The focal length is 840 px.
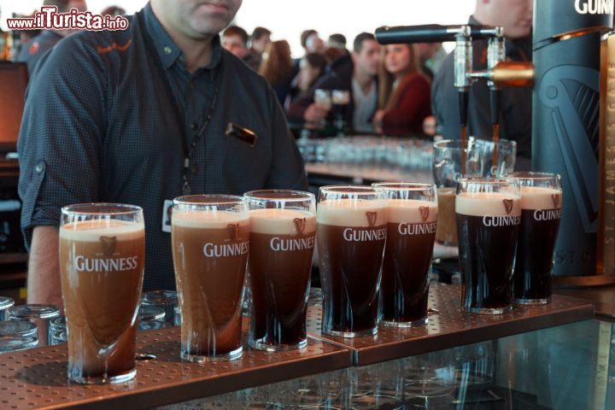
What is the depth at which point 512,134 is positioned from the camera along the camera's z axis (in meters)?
3.66

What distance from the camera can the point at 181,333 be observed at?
1.06 metres

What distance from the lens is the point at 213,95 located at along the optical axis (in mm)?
2506

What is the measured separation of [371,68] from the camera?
8086mm

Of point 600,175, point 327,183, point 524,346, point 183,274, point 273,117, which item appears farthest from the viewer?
point 327,183

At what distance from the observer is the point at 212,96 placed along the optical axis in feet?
8.21

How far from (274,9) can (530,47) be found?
8.41 meters

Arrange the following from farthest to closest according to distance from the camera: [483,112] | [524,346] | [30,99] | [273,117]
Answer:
[483,112] > [273,117] > [30,99] > [524,346]

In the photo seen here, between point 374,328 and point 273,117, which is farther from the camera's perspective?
point 273,117

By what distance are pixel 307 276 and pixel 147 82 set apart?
1.40m

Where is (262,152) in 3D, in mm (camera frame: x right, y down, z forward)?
(-139, -162, 2590)

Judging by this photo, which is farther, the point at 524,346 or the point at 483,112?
the point at 483,112

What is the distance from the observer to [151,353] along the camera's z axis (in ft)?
3.50

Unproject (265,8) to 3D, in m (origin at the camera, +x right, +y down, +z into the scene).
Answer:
(-0.60, -2.77, 11.84)

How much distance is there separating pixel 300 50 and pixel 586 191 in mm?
10572

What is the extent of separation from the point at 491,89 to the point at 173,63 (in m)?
1.04

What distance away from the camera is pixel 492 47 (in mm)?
1709

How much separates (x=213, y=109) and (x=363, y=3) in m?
9.25

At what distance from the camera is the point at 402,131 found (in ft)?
23.2

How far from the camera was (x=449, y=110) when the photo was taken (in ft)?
12.0

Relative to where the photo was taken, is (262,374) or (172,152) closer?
(262,374)

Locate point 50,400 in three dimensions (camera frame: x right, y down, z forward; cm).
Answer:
(-28, 21, 90)

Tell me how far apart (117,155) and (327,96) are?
193 inches
